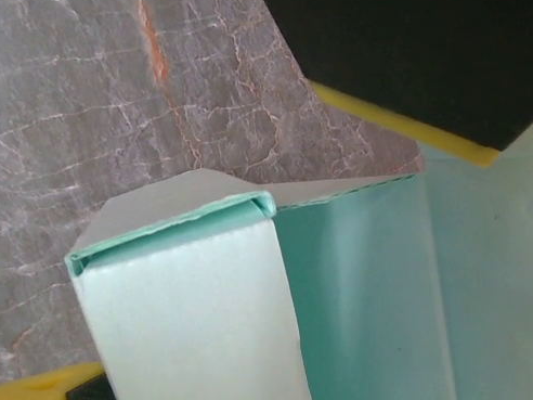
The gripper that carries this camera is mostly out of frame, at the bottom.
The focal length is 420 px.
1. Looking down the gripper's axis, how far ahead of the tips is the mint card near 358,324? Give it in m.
0.058 m forward.
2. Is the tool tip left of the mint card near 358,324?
yes
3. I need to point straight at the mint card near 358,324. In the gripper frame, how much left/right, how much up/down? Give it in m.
0.010 m right and 0.032 m down.
